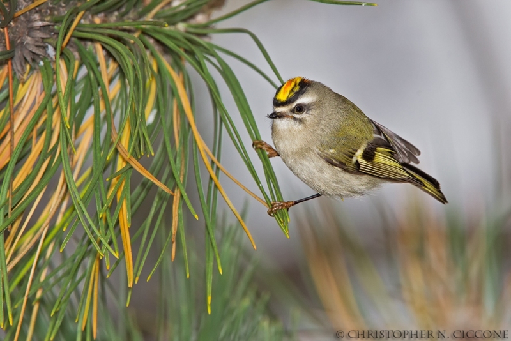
Query: how far away is the golden-crowned kinglet from the camera in this shot
Report lengths in cm. No need to be exact.
Result: 33 cm
